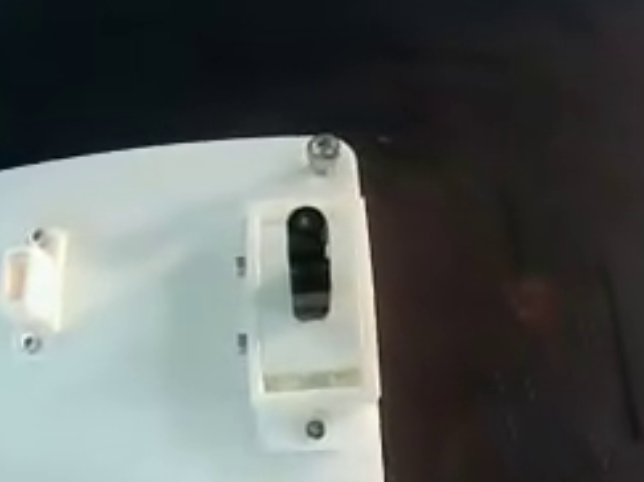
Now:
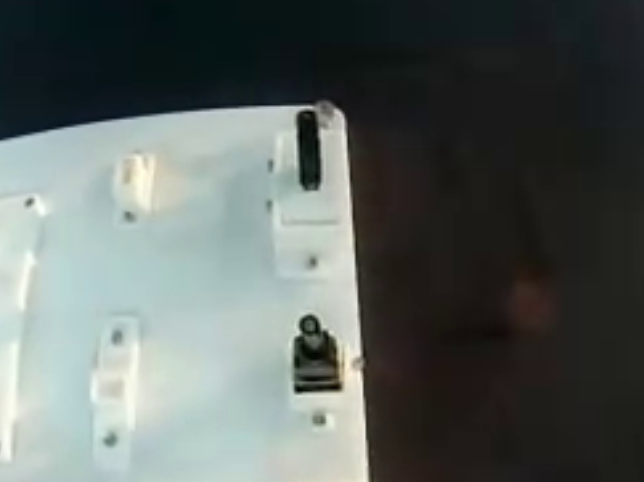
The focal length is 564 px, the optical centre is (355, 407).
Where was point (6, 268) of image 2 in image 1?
out of view
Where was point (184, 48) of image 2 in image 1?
[111, 48]
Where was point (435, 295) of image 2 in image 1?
[492, 457]
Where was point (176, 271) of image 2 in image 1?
[105, 436]
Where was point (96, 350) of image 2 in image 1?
out of view
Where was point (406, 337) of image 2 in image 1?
out of view
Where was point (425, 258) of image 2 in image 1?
[477, 397]
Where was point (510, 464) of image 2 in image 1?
out of view
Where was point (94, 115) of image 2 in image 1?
out of view
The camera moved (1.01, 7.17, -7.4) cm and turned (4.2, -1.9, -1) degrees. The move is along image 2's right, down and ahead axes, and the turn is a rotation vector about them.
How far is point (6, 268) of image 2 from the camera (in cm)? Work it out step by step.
Same point in image 1: out of view, so can't triangulate
Depth by eye ~ 20.6 cm
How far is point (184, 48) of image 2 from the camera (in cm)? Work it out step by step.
Same point in image 1: (111, 48)
Lens distortion: too large to triangulate
Depth by eye ~ 24.8 cm
